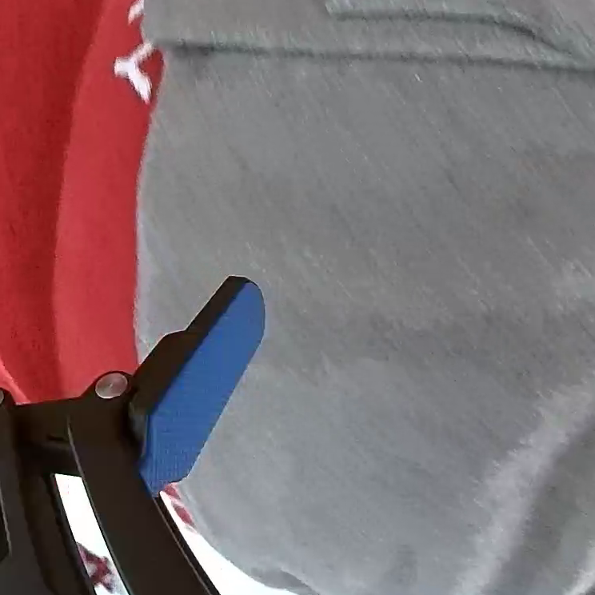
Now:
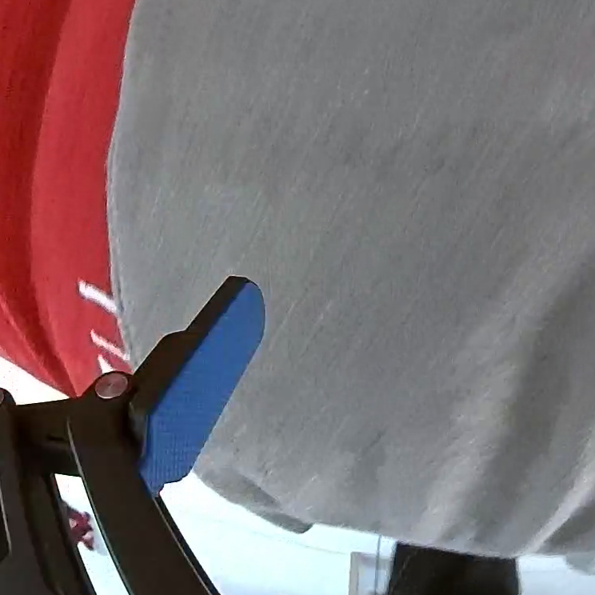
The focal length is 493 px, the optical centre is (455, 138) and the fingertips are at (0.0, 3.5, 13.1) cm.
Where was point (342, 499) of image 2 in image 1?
[375, 593]
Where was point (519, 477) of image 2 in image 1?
[531, 573]
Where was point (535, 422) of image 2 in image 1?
[545, 536]
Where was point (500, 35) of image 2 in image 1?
[513, 217]
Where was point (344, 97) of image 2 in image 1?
[362, 287]
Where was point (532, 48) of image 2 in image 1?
[545, 228]
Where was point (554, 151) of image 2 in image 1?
[564, 330]
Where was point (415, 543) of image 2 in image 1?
out of view
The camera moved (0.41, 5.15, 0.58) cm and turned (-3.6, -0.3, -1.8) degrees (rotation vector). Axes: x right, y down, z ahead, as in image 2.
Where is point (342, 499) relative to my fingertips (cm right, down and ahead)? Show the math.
Match in image 1: (375, 593)
Lens distortion: too large to triangulate
Estimated depth ≈ 16.1 cm
Right of the camera ≈ -4.7 cm
Down from the camera ≈ 15.0 cm
Offset = (right, down, depth) - fingertips = (-4.7, 15.0, 16.1) - (0.0, 3.5, 13.1) = (-4.7, 11.5, 3.0) cm
Between the fingers? no
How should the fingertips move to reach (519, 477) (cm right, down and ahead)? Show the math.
Match in image 1: (531, 573)
Lens distortion: too large to triangulate
Estimated depth ≈ 15.1 cm
Right of the camera ≈ 2.4 cm
Down from the camera ≈ 12.6 cm
Offset = (right, down, depth) - fingertips = (2.4, 12.6, 15.1) - (0.0, 3.5, 13.1) = (2.4, 9.1, 2.0) cm
Between the fingers? no
